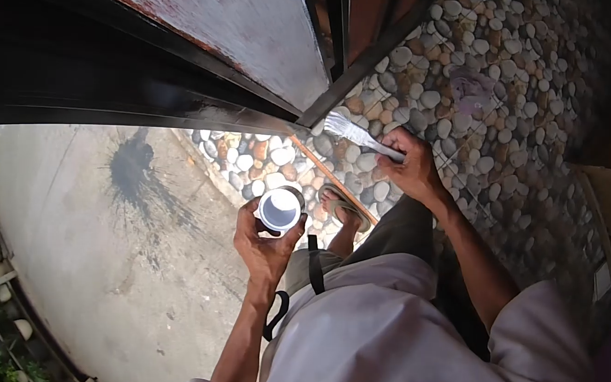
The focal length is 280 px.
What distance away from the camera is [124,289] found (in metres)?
1.674

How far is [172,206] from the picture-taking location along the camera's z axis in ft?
4.960

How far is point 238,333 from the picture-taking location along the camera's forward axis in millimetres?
374

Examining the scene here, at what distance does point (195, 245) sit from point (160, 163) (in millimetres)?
510

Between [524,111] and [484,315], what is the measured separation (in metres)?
1.176

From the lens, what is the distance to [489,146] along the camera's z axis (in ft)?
3.547

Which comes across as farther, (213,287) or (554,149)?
(213,287)

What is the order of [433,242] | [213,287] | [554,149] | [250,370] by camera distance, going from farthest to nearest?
[213,287], [554,149], [433,242], [250,370]

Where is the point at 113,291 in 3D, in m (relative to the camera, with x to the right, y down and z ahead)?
(-1.459, 0.777, 1.693)

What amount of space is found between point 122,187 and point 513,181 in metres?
2.197

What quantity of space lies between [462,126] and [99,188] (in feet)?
7.223

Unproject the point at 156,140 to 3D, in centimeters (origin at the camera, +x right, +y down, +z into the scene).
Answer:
(-86.7, -28.3, 146.6)

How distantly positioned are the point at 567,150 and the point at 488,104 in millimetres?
579

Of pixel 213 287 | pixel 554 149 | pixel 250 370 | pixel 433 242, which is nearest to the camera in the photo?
pixel 250 370

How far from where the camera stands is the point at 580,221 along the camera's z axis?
1051 mm

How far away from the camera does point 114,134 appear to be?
1495mm

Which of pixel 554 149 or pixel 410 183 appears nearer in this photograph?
pixel 410 183

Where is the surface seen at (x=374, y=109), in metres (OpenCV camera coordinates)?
(0.293, -0.348, 1.155)

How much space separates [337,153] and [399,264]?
2.588 ft

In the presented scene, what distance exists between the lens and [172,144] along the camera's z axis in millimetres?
1461

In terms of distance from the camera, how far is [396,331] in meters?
0.303

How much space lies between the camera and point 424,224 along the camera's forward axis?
54.8 centimetres
